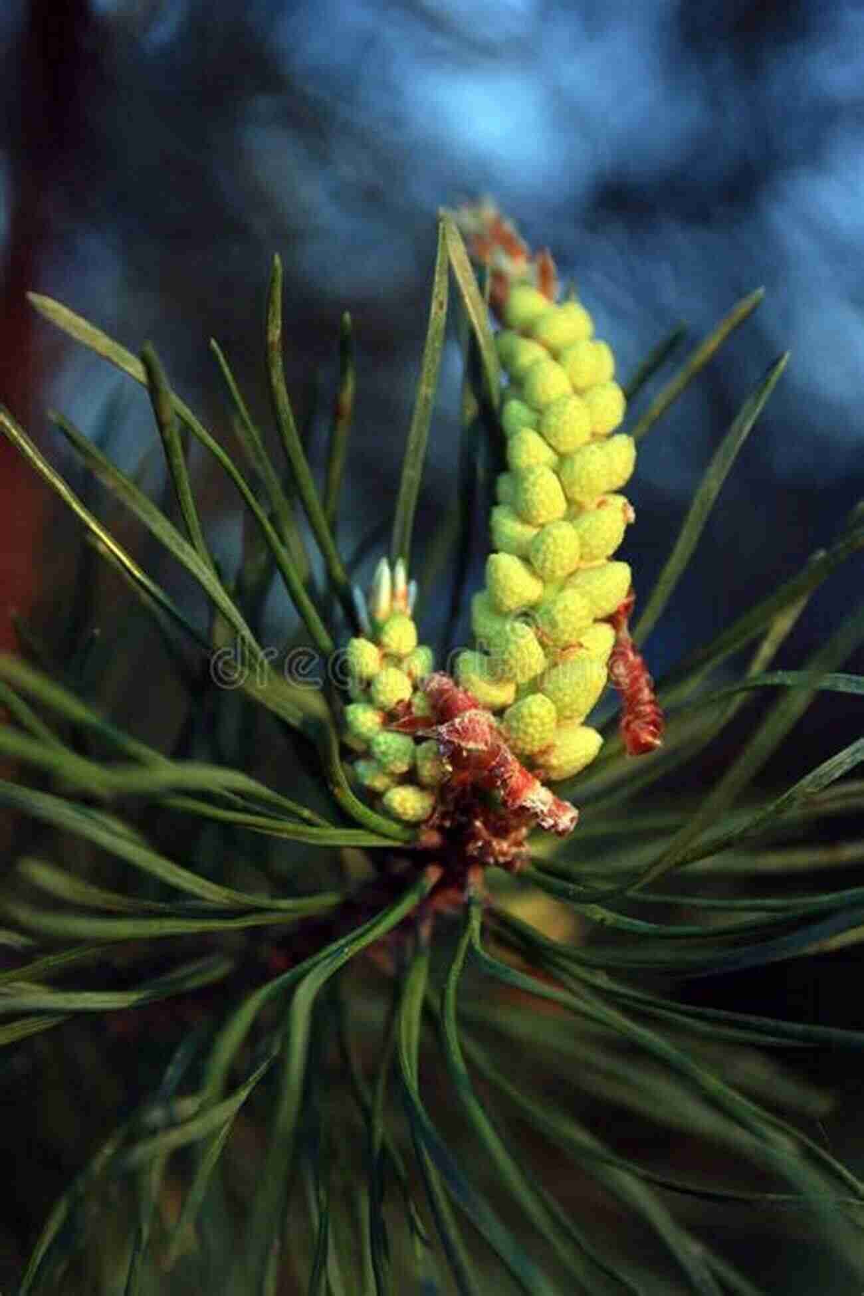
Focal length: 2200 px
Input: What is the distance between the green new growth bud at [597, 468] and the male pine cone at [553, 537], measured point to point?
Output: 0.007 m
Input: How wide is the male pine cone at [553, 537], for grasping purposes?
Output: 0.011 m
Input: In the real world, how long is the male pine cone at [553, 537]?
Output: 0.040 m
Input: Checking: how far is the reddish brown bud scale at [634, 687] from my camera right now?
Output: 0.189 m
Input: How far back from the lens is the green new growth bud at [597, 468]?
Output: 0.183 m
